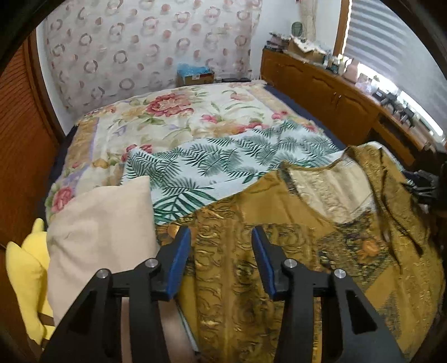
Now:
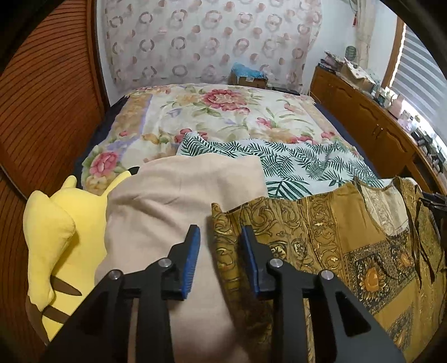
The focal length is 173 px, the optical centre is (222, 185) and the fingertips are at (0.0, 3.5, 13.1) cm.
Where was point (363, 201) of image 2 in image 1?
[290, 192]
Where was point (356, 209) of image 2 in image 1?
[276, 207]
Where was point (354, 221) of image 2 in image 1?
[275, 222]
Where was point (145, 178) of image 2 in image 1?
[58, 220]
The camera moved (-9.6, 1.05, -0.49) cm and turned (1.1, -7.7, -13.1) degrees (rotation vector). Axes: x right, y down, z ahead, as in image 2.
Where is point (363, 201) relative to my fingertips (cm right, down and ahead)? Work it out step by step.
In image 1: (290, 192)
Lens distortion: too large to triangulate
Estimated depth ≈ 17.5 cm
Right of the camera ≈ 19.3 cm
Down from the camera ≈ 2.2 cm
From the fingertips = (right, down, depth) - fingertips = (19.3, 2.2, 17.5) - (0.0, 3.5, 13.1) = (19.3, -1.3, 4.4) cm
Between the fingers? no
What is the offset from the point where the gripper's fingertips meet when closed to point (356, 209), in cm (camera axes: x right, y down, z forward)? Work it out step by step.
In image 1: (276, 207)
Lens distortion: too large to triangulate
Estimated depth ≈ 16.6 cm
Right of the camera ≈ 16.9 cm
Down from the camera ≈ 3.1 cm
From the fingertips = (right, down, depth) - fingertips = (16.9, 3.1, 16.6) - (0.0, 3.5, 13.1) = (16.9, -0.4, 3.5) cm
Between the fingers? no
